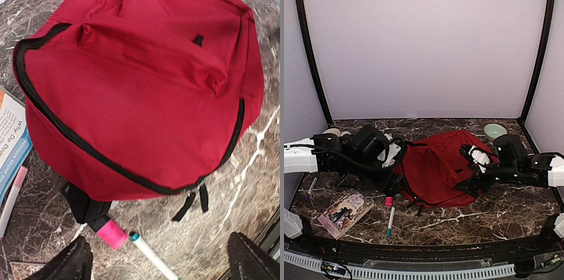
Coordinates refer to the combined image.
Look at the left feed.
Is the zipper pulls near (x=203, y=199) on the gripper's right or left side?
right

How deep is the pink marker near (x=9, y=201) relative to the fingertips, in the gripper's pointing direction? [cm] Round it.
10cm

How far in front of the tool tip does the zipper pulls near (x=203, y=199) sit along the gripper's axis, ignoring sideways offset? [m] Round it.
0.13m

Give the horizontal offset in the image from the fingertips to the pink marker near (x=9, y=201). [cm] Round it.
21cm to the left

